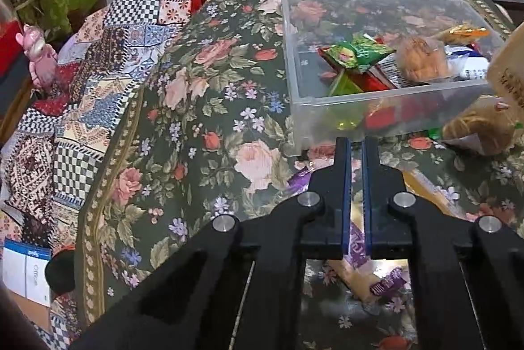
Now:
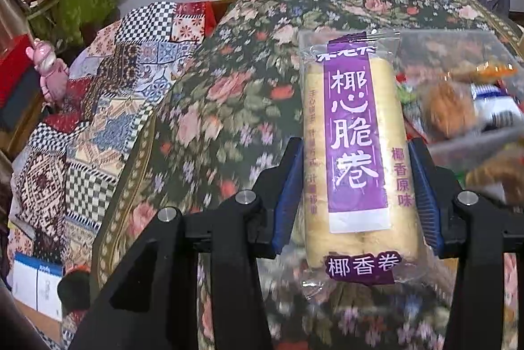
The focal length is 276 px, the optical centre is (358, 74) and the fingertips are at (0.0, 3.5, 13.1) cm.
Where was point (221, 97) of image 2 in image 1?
[208, 60]
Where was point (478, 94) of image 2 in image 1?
[452, 52]
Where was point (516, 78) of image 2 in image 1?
[489, 39]
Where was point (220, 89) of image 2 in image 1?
[206, 55]
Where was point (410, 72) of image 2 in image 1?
[388, 38]
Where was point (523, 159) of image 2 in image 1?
[496, 106]
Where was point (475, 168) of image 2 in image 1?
[451, 120]
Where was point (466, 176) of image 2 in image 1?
[443, 129]
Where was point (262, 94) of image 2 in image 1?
[247, 56]
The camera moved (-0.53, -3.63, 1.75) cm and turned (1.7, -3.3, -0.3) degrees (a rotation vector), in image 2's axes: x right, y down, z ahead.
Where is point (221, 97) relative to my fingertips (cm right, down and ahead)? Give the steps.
In image 1: (208, 60)
Lens distortion: too large to triangulate
Depth: about 30.7 cm
Right of the camera: about -16.8 cm
Down from the camera: about 2.7 cm
Offset = (right, down, depth) - fingertips = (-16.8, 2.7, 30.7) - (0.0, 3.5, 13.1) = (-16.8, -0.8, 17.6) cm
Between the fingers? no
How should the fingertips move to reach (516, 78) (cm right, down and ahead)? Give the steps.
In image 1: (489, 39)
Lens distortion: too large to triangulate
Depth: about 29.4 cm
Right of the camera: about 19.1 cm
Down from the camera: about 0.5 cm
Offset = (right, down, depth) - fingertips = (19.1, 0.5, 29.4) - (0.0, 3.5, 13.1) = (19.1, -3.0, 16.3) cm
Between the fingers? no
